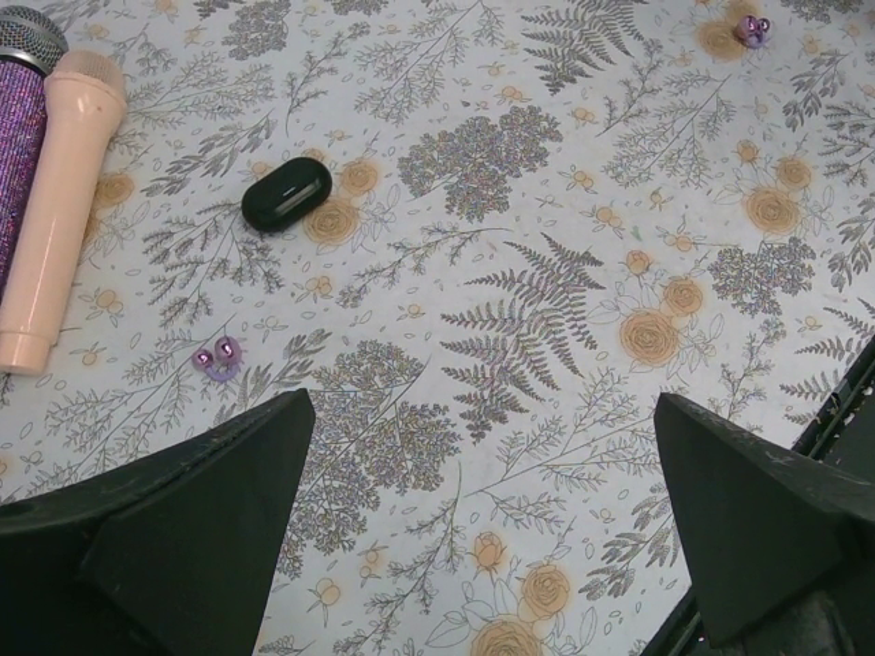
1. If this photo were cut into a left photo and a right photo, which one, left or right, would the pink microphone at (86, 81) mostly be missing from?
Right
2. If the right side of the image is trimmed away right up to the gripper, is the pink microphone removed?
No
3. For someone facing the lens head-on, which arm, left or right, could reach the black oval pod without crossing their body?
Right
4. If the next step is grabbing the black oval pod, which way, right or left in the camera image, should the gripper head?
Left
